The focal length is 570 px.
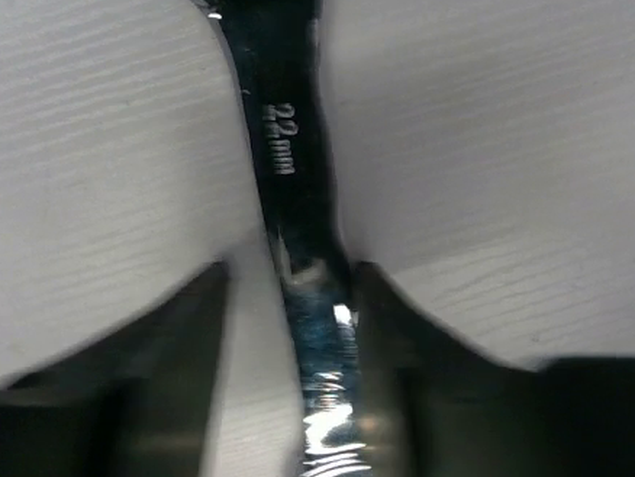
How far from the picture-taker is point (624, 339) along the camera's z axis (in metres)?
0.164

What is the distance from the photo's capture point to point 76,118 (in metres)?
0.123

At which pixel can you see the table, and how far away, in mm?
(576, 141), 130 mm

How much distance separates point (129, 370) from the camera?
3.00 inches

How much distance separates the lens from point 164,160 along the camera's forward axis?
130 millimetres

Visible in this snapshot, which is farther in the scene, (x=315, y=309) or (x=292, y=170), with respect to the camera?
(x=315, y=309)

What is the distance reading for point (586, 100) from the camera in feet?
0.410

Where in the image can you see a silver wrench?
(281, 141)

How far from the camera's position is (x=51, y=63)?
0.117m

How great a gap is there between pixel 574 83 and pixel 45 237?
5.11 inches

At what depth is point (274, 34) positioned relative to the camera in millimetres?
113

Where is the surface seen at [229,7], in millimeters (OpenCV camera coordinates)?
(-17, -46, 110)

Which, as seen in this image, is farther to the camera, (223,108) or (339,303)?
(339,303)

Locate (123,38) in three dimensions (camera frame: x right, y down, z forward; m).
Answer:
(-0.040, -0.041, 0.114)

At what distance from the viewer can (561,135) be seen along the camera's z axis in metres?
0.129

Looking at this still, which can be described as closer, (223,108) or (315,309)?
(223,108)

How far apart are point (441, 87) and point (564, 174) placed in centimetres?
3.8

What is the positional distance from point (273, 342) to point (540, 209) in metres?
0.079
